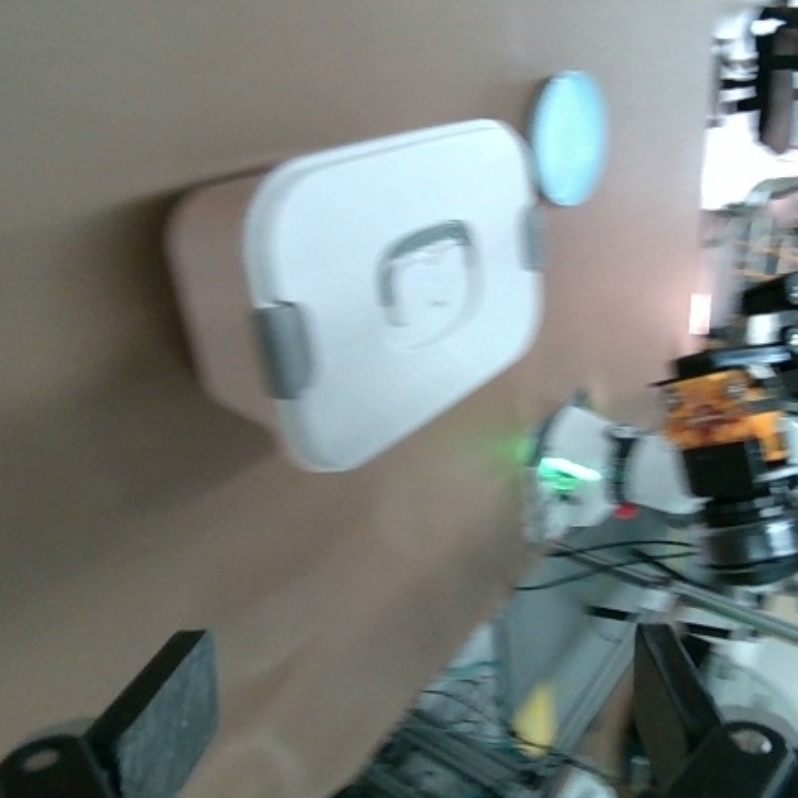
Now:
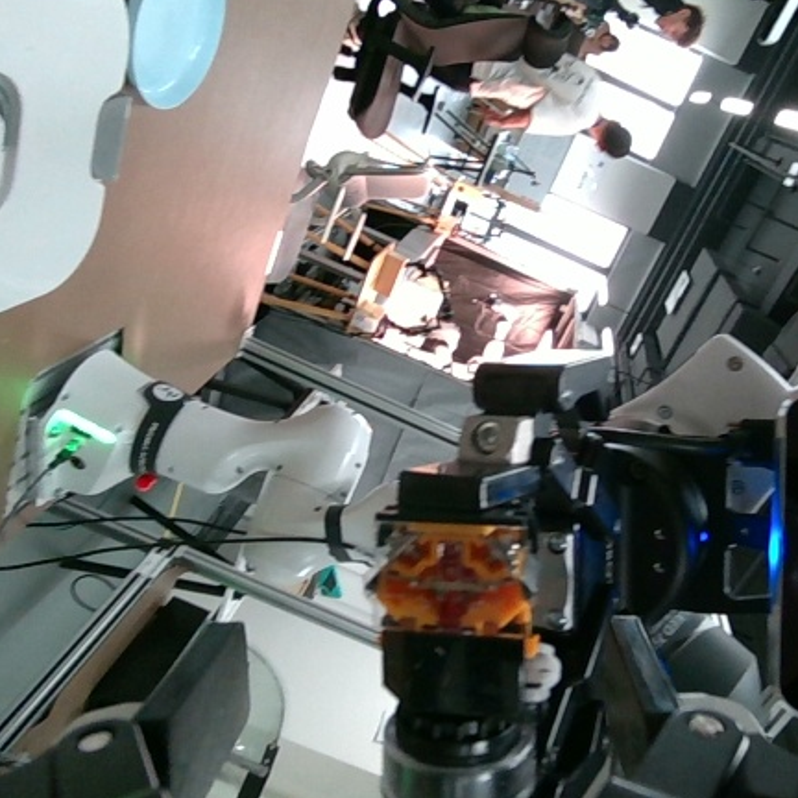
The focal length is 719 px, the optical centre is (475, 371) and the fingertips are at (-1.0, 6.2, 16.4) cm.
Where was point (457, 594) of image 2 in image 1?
[705, 422]
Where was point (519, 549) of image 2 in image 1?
[747, 390]
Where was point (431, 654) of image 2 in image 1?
[697, 461]
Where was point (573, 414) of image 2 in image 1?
out of view
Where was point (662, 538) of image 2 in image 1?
out of view
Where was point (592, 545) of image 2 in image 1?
out of view
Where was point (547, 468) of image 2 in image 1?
[789, 346]
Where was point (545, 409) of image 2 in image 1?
[781, 306]
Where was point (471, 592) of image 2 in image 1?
[714, 419]
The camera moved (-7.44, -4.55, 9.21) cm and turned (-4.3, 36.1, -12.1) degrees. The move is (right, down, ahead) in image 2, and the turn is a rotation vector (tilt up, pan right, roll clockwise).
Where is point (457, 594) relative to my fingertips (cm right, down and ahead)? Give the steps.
Match in image 1: (705, 422)
Lens distortion: small
Without the rotation = (705, 422) rotated by (4.3, -36.1, 12.1) degrees = (229, 364)
Shift in y = 364 − 594 = -230 px
Pixels from centre = 364 − 371 = -7 px
Depth = (focal length × move down − pixels from centre × move ahead) ÷ shift = (719 × (-4.55) − (-7) × 9.21) ÷ (-230) = (-3271.45 − (-64.47)) ÷ (-230) = -3206.98 ÷ (-230) = 13.9 cm
Right of the camera = (x − centre x) × depth ÷ focal length = (457 − 475) × 13.9 ÷ 719 = -0.3 cm
Down from the camera = (y − centre y) × depth ÷ focal length = (594 − 371) × 13.9 ÷ 719 = 4.3 cm
From the fingertips = (right, down, depth) − fingertips = (-0.3, 4.3, 13.9) − (-1.0, 6.2, 16.4) = (0.7, -1.9, -2.5) cm
Would closing now pinch that exact spot? no
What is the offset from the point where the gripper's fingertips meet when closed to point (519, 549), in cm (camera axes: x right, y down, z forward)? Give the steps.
Match in image 1: (747, 390)
Lens distortion: small
Without the rotation = (747, 390) rotated by (4.3, -36.1, 12.1) degrees = (276, 341)
Shift in x = 276 − 519 = -243 px
Pixels from centre = 276 − 475 = -199 px
Depth = (focal length × move right − pixels from centre × move ahead) ÷ shift = (719 × (-7.44) − (-199) × 9.21) ÷ (-243) = (-5349.36 − (-1832.79)) ÷ (-243) = -3516.57 ÷ (-243) = 14.5 cm
Right of the camera = (x − centre x) × depth ÷ focal length = (519 − 475) × 14.5 ÷ 719 = 0.9 cm
Down from the camera = (y − centre y) × depth ÷ focal length = (549 − 371) × 14.5 ÷ 719 = 3.6 cm
From the fingertips = (right, down, depth) − fingertips = (0.9, 3.6, 14.5) − (-1.0, 6.2, 16.4) = (1.9, -2.6, -1.9) cm
Would closing now pinch that exact spot? no
